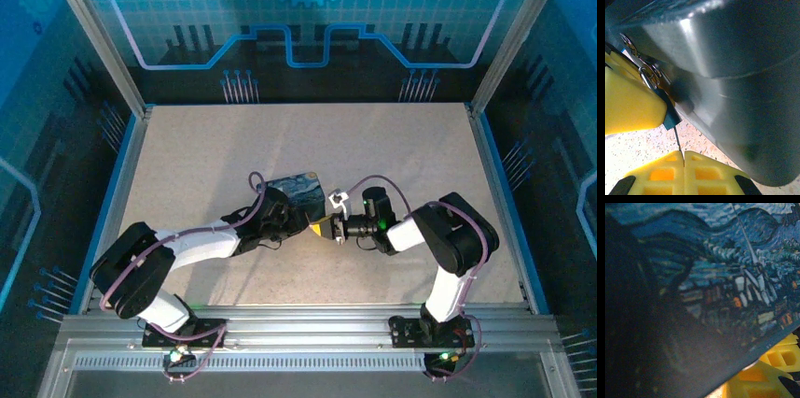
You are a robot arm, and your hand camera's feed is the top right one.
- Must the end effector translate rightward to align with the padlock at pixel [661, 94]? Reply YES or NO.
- NO
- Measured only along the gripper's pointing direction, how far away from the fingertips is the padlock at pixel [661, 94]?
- 0.020 meters
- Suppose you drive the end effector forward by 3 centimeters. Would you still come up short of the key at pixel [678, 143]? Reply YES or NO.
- YES
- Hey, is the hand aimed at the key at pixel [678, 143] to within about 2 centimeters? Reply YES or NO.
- NO
